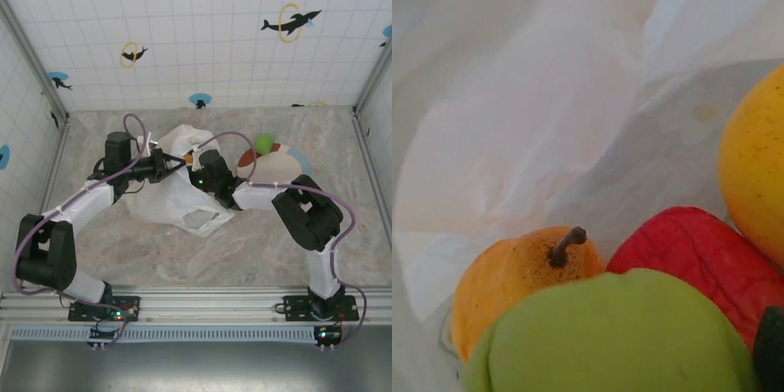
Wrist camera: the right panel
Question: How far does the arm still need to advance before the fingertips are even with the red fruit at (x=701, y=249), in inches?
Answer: 1.9 in

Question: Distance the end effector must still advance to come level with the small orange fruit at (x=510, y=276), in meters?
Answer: 0.059 m

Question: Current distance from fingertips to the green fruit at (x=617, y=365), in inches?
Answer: 0.6 in

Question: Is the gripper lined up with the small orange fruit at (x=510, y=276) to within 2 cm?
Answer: no

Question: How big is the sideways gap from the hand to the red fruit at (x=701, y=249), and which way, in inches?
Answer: 1.9 in to the right

